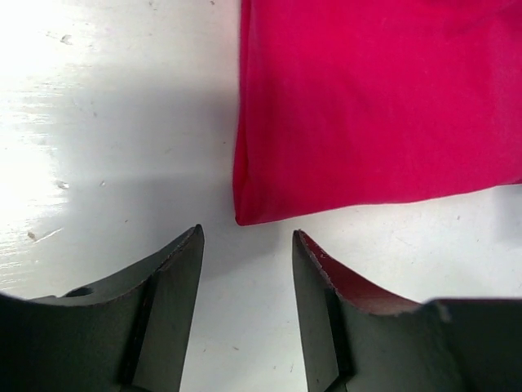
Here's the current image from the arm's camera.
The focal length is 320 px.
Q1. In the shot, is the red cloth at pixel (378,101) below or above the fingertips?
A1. above

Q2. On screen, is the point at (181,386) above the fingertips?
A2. no

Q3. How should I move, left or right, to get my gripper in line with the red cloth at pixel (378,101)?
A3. right

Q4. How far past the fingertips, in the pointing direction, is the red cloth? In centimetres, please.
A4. 7.6 cm

